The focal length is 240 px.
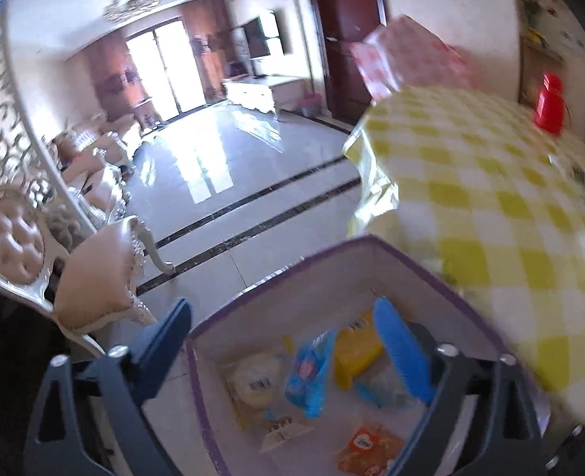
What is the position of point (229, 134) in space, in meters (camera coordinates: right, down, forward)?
(-0.790, -1.299, 2.779)

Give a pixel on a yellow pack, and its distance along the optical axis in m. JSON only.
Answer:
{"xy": [355, 349], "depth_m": 0.246}

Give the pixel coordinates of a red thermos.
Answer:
[548,103]

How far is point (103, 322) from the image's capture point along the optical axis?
669mm

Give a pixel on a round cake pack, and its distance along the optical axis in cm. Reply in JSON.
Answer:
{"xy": [250, 377], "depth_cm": 24.3}

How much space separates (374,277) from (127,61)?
5.300m

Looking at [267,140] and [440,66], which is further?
[267,140]

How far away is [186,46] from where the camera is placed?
3267mm

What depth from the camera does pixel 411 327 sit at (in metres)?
0.086

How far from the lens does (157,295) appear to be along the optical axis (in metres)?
1.190

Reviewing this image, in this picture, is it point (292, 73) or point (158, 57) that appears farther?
point (158, 57)

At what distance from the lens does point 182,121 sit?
3877 millimetres

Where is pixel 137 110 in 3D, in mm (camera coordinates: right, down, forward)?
(-3028, -2490, 3545)

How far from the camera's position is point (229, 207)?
1.676 m

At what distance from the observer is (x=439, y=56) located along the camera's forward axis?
0.883 m

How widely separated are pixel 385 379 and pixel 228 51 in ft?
17.809

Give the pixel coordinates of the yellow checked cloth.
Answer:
(501, 196)

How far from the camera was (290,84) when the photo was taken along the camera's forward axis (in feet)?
8.528

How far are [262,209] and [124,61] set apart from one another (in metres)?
4.464

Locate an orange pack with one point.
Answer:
[368, 445]

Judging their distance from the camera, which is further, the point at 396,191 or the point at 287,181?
the point at 287,181

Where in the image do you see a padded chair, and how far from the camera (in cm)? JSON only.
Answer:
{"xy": [88, 282], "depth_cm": 68.4}

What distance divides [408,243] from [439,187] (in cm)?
11.2
